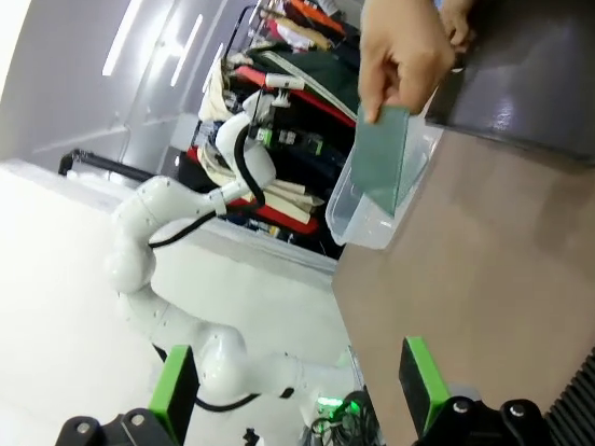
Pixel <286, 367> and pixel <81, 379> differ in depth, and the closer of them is pixel <286, 367>.
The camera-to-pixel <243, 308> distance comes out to 7 ft.
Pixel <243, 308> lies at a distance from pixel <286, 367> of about 4 ft.
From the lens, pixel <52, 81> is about 7 ft away.
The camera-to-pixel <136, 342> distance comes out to 7 ft.
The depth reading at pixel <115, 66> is 10 ft.
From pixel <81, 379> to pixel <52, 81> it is 6 ft.
